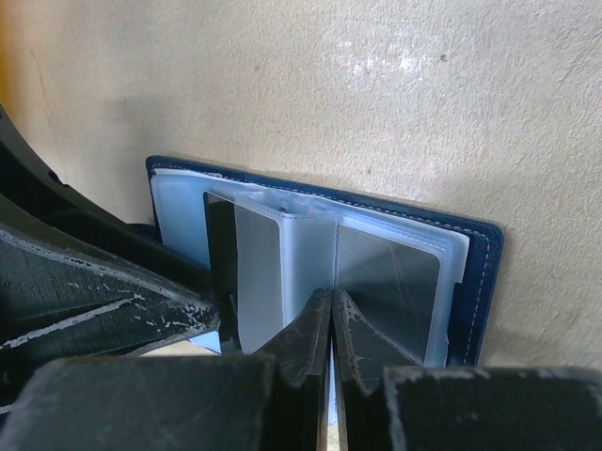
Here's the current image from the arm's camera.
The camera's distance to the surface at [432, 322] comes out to 129 millimetres.
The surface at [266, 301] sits 171 millimetres from the camera.
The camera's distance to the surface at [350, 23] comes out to 125 millimetres.
